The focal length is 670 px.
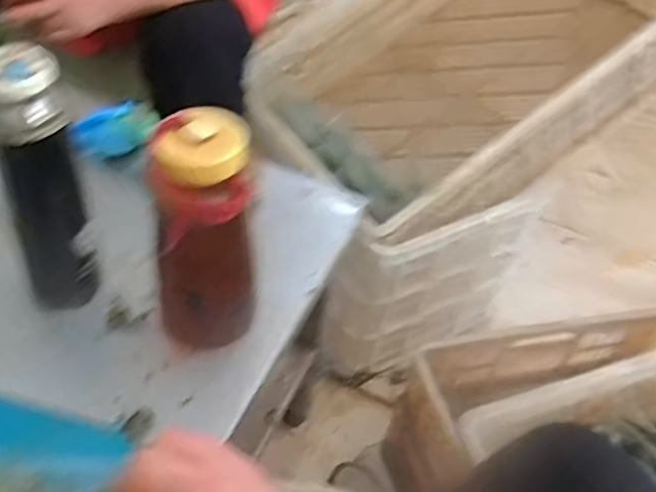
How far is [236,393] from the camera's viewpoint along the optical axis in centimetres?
56.7

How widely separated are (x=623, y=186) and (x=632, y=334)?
0.675 metres

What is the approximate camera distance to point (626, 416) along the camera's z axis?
797mm

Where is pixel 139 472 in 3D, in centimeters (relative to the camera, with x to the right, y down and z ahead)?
(-10.2, 12.3, 35.8)

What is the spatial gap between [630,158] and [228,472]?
1.513 meters

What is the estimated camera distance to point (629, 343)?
3.326ft

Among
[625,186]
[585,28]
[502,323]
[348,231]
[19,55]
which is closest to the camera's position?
[19,55]

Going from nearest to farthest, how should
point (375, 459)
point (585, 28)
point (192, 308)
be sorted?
point (192, 308) < point (375, 459) < point (585, 28)

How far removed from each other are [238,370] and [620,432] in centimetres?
45.1

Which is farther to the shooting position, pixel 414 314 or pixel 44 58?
pixel 414 314

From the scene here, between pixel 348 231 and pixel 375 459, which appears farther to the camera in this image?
pixel 375 459

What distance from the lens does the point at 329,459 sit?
99.0cm

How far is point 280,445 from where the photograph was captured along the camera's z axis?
102.1cm

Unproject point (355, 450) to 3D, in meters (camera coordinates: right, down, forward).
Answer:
(0.040, 0.305, 1.004)

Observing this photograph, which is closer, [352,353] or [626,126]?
[352,353]

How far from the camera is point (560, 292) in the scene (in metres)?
1.321

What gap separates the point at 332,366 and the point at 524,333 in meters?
0.310

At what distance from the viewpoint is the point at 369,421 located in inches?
41.15

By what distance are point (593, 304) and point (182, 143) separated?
42.63 inches

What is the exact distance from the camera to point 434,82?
4.100 feet

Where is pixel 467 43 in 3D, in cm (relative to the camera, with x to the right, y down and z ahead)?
(24.6, -35.9, 120.1)

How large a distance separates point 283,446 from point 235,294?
20.74 inches

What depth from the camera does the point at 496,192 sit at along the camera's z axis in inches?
39.54
